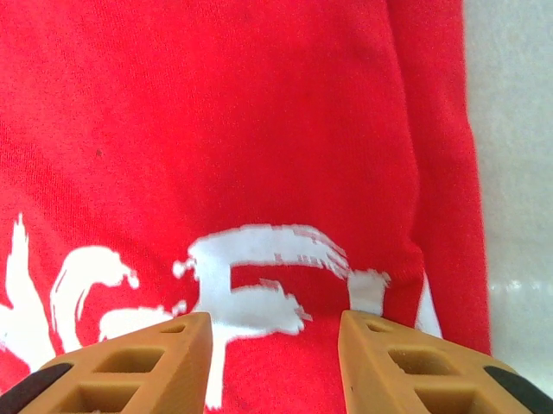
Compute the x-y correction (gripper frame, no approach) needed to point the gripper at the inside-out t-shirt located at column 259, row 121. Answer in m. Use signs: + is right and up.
-0.005, 0.053

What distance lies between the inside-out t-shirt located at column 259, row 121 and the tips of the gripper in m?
0.056

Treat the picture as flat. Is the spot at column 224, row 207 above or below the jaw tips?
above

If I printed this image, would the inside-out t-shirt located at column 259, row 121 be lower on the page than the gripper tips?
no

